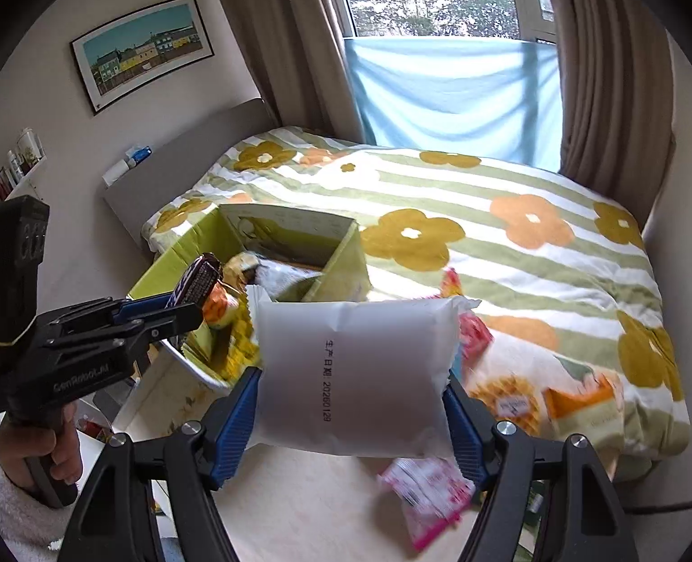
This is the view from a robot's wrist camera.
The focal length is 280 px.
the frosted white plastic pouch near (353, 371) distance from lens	0.095 m
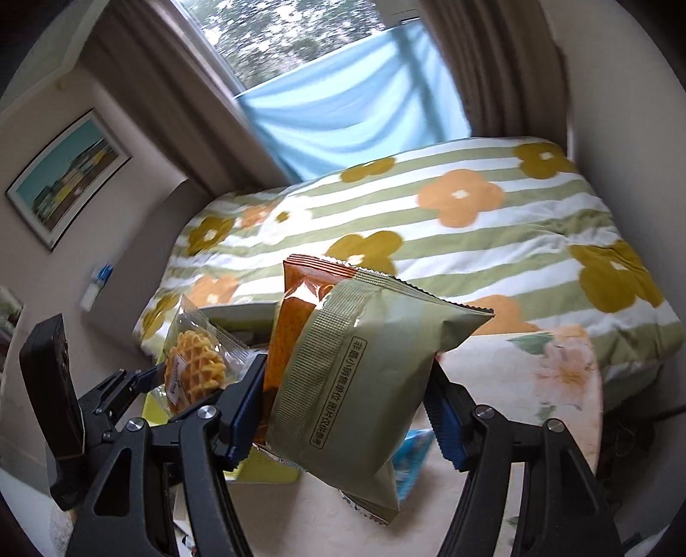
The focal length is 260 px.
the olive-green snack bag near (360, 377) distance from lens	0.082 m
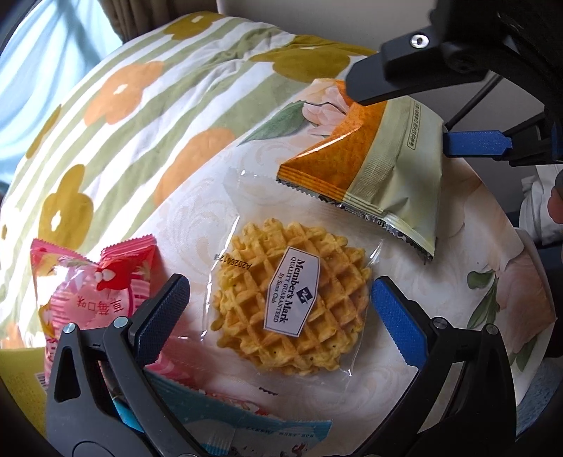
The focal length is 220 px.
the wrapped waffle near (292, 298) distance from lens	0.103 m
